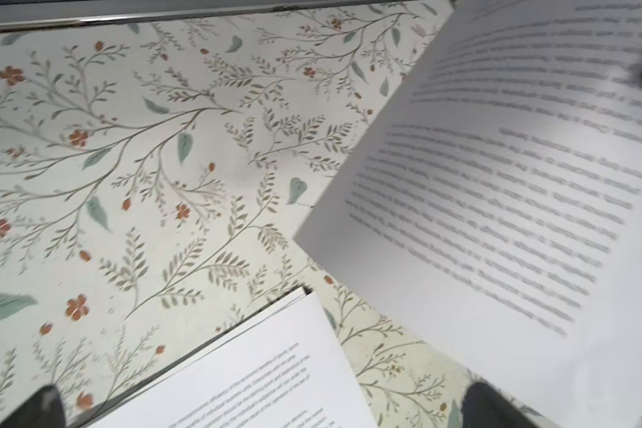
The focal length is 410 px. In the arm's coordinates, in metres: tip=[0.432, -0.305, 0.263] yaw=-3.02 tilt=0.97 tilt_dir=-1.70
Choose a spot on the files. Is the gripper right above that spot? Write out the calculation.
Files: at (248, 408)
Spot straight below the gripper: (147, 398)
Offset right in the image ≈ 0.079 m
Offset up in the image ≈ -0.007 m
Image right, in the arm's axes = (cos(yaw), sin(yaw)) = (cos(-3.02), sin(-3.02)) = (-0.993, -0.121)
Image up, in the arm's axes = (-sin(yaw), cos(yaw)) = (0.121, -0.993)
Move = offset right * image right + offset up * image up = 0.079 * (-0.993, -0.121) + (-0.007) * (0.121, -0.993) = (-0.079, -0.003) m
Goal = tip + move = (0.432, -0.305) + (-0.079, -0.003) = (0.353, -0.308) m
Length of the move = sqrt((-0.079)^2 + (-0.003)^2) = 0.079 m
Lined up (within 0.02 m)? 0.079 >= 0.02, so no
